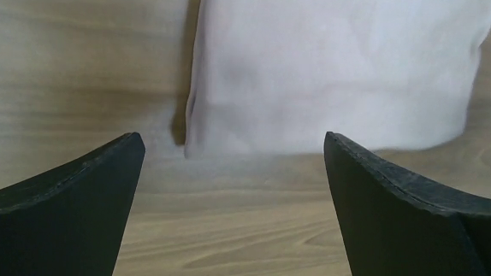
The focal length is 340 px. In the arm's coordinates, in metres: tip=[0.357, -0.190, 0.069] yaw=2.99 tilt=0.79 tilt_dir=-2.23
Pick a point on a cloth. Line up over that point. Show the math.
Cloth: pixel (351, 4)
Going straight down, the gripper lands at: (196, 113)
Error right in the picture ≈ 0.108 m
Error up in the picture ≈ 0.063 m
Picture right, in the arm's axes = (cos(yaw), sin(yaw)) = (cos(2.99), sin(2.99)) = (-0.989, 0.151)
Picture up, in the arm's axes = (-sin(yaw), cos(yaw)) = (-0.151, -0.989)
Move = error right × picture right + error up × picture up = 0.108 × (-0.989, 0.151) + 0.063 × (-0.151, -0.989) = (-0.116, -0.046) m
Goal = tip + move = (0.357, -0.190) + (-0.116, -0.046) = (0.241, -0.236) m
Distance to move = √((-0.116)² + (-0.046)²) = 0.125 m
Already lined up (within 0.02 m)? 0.125 ≥ 0.02, so no
